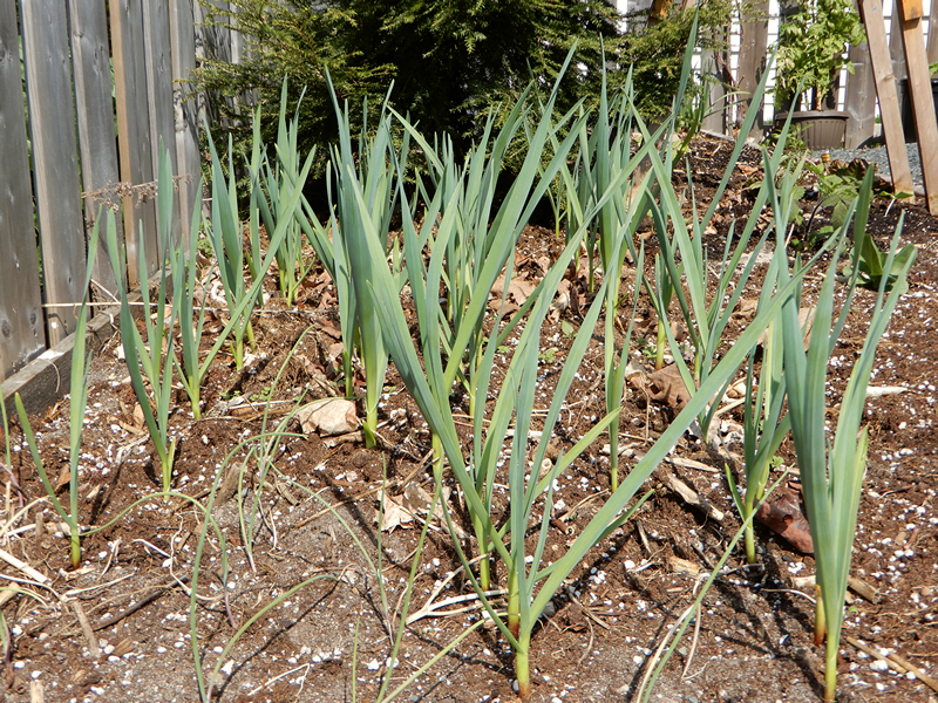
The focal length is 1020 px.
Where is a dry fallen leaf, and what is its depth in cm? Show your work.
Position in the image: (788, 519)
Edge pixels: (776, 499), (809, 553)
Span in pixels = √((809 - 776)² + (553 - 499)²) = 63 px
Real span ≈ 6.7 cm
Depth = focal length × real span / span in pixels = 1020 × 6.7 / 63 = 108.5 cm
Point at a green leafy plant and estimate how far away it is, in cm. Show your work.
Position in the image: (697, 265)
Edge pixels: (704, 434), (763, 75)
Span in pixels = √((763 - 704)² + (434 - 75)²) = 364 px
Real span ≈ 40.6 cm
Depth = focal length × real span / span in pixels = 1020 × 40.6 / 364 = 113.8 cm
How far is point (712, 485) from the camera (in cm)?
114.7
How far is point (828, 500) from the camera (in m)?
0.919
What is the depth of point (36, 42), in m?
1.316
